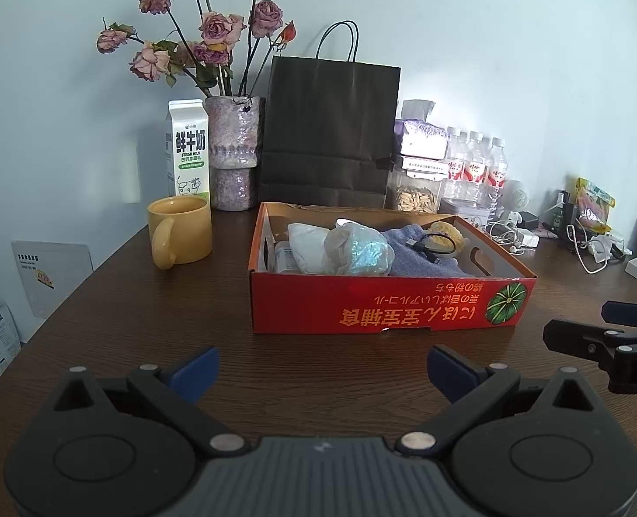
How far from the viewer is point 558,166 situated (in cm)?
72.4

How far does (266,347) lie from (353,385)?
9.1cm

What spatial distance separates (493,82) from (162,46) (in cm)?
74.6

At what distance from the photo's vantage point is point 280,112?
0.588 m

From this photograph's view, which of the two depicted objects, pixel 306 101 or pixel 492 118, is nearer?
pixel 306 101

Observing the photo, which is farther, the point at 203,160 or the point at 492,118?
the point at 492,118

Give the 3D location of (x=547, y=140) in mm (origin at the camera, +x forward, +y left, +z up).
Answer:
(695, -628, 330)

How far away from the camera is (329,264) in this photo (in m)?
0.313

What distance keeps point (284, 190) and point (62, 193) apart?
2.316 feet

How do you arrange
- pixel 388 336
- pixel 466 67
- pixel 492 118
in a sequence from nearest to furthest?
pixel 388 336 < pixel 466 67 < pixel 492 118

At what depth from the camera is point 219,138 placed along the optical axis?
587 millimetres

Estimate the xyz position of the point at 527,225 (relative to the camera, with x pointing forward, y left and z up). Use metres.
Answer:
(0.735, -0.550, 0.090)

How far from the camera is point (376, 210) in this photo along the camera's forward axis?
51.1 centimetres

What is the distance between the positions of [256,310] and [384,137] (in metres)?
0.452

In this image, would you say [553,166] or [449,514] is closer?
[449,514]

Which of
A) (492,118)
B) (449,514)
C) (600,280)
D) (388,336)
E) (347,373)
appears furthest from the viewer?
(492,118)

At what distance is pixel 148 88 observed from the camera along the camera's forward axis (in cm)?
64.3

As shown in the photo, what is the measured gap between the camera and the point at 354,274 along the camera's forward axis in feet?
0.977

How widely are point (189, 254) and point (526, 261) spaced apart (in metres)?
0.613

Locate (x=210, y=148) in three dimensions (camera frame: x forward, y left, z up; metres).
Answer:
(0.596, 0.212, 0.218)

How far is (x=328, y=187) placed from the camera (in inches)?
25.48

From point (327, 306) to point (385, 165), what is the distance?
1.346ft

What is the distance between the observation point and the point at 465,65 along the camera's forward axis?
0.625 meters
